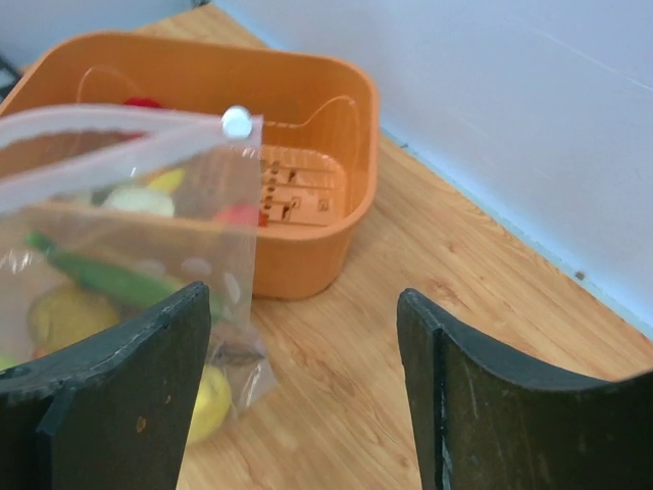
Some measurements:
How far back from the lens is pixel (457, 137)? ~63.5 cm
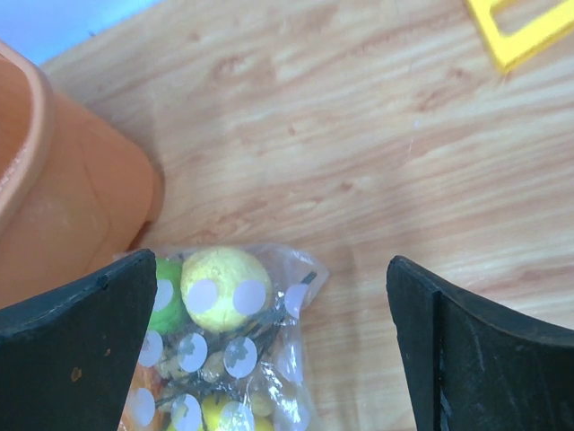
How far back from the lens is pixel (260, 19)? ~44.0 cm
